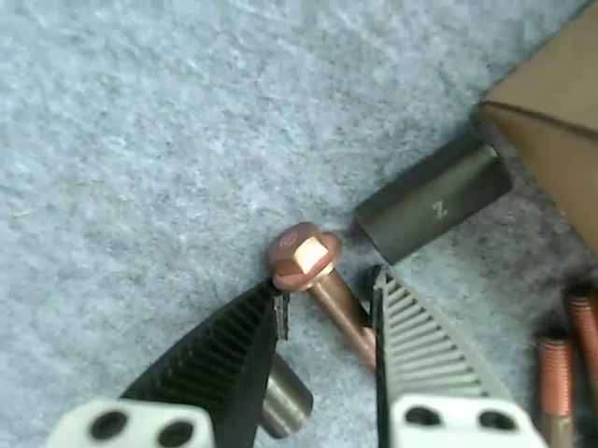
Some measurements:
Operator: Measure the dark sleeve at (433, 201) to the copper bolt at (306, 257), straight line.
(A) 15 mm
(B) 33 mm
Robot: B
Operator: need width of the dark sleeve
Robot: 18 mm.
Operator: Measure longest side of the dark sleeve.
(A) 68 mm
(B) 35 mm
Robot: B
